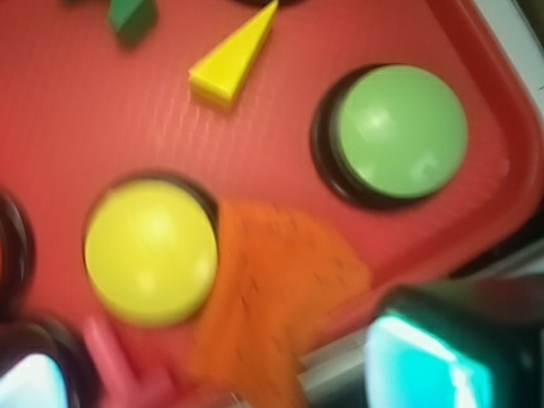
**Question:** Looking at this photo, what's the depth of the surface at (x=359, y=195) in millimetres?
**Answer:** approx. 246 mm

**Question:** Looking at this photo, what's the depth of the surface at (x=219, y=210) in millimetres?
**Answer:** approx. 236 mm

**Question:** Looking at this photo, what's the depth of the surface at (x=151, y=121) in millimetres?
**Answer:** approx. 253 mm

